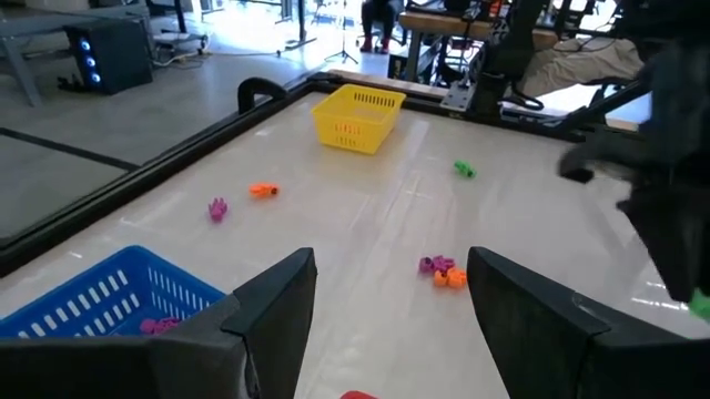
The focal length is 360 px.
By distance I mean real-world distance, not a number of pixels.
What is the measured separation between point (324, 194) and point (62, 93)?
10.490 ft

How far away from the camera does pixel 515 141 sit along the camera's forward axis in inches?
25.91

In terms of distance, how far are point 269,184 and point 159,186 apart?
14.3cm

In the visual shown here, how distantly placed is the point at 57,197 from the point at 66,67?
7.467 feet

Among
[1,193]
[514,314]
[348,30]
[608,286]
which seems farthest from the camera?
[348,30]

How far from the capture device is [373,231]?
0.42 metres

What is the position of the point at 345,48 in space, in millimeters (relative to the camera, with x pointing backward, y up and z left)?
(-3353, 1434, 120)

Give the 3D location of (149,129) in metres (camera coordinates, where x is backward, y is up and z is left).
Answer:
(-2.254, 0.458, 1.320)

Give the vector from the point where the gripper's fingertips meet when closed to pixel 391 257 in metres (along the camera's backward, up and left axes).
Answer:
(-0.276, -0.041, -0.025)

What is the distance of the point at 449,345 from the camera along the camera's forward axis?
0.30 m

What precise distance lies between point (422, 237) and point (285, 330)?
35.1 cm

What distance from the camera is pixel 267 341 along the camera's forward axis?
6.7cm

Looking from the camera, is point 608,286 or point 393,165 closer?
point 608,286

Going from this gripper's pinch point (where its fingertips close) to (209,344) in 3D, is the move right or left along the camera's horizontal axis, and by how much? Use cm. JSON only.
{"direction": "left", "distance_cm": 3.0}

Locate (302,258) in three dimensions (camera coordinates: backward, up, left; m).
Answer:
(-0.096, -0.015, 0.015)

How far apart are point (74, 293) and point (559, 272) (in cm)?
43.7

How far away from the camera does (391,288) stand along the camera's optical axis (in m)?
0.35

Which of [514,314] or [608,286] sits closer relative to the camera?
[514,314]

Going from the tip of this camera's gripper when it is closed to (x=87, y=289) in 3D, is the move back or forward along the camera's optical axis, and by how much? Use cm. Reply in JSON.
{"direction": "forward", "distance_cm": 15.4}

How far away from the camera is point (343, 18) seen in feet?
11.07

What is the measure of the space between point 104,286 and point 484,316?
293mm

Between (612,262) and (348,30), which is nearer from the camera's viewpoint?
(612,262)

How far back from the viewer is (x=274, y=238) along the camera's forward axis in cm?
40.1

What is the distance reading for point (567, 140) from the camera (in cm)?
66.8

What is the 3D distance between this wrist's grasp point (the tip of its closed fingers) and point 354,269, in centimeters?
26.4

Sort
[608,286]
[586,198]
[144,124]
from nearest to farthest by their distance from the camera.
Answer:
[608,286] → [586,198] → [144,124]

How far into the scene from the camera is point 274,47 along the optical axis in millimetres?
3726
